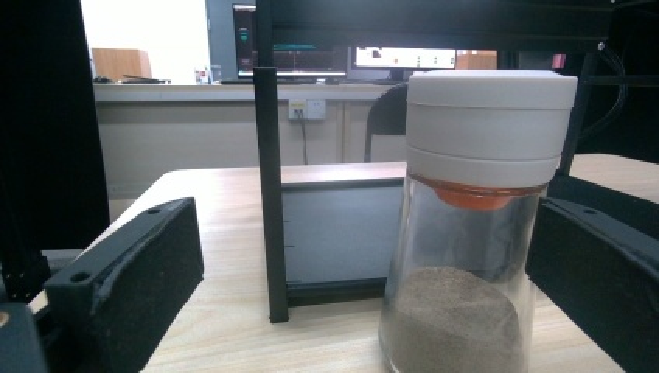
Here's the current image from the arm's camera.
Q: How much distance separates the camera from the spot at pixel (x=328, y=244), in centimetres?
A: Close to 31.0 cm.
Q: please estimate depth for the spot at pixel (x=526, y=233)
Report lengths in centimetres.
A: Maybe 12.5 cm.
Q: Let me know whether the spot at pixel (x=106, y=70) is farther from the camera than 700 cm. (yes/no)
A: no
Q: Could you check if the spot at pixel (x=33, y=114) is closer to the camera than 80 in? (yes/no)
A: yes
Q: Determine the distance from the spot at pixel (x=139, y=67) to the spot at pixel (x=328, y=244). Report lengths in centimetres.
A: Close to 476.1 cm.
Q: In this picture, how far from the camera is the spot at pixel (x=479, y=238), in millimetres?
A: I'd estimate 126 mm.
